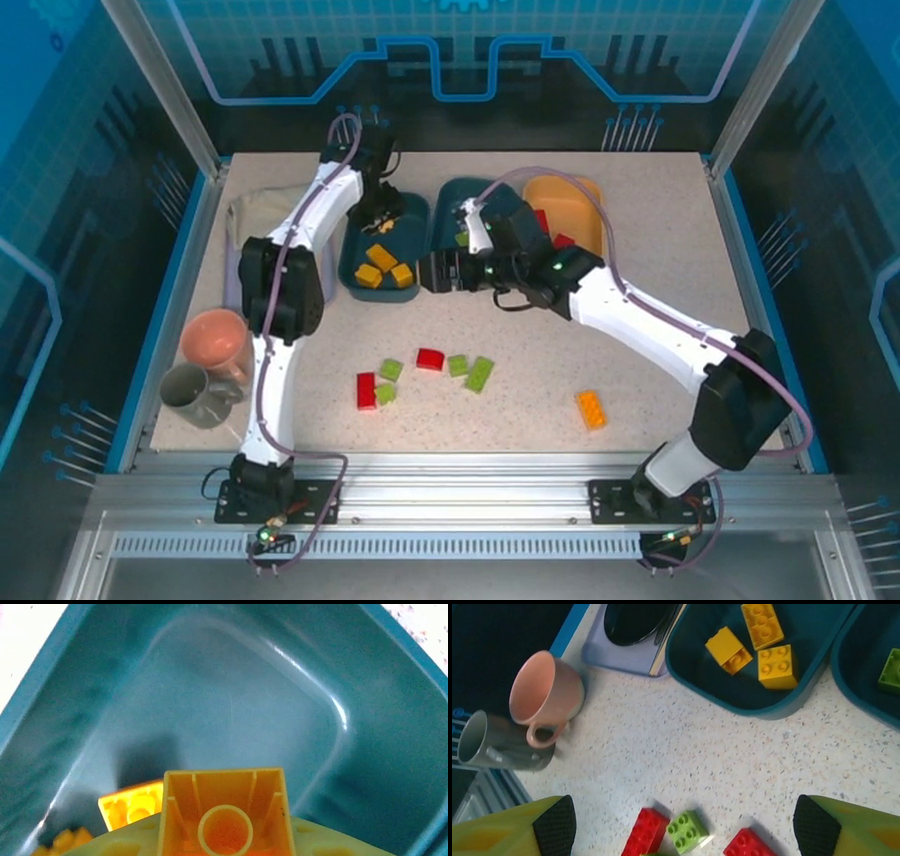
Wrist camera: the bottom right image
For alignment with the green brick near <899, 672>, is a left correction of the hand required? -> No
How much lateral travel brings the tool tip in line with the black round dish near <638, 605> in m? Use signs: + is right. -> -0.070
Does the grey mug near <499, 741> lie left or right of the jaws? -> left
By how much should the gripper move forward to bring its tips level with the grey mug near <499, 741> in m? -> 0.280
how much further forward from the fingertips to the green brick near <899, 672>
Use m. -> 0.158
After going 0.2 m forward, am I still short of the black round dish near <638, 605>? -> Yes
